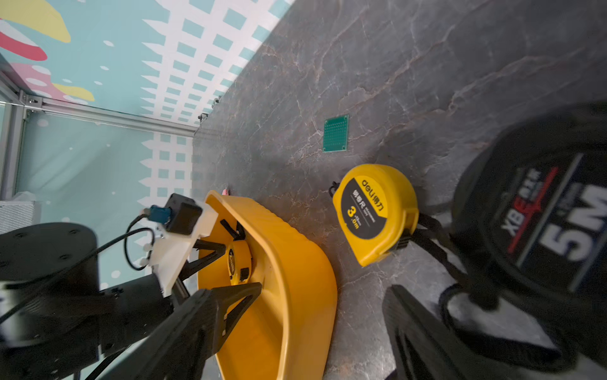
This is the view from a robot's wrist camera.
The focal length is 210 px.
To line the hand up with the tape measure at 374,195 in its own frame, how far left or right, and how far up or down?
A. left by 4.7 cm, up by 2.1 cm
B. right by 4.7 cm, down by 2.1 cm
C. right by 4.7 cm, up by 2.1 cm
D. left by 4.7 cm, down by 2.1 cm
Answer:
C. right by 4.7 cm, up by 2.1 cm
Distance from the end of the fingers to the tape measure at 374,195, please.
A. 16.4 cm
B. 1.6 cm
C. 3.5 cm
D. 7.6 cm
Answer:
D. 7.6 cm
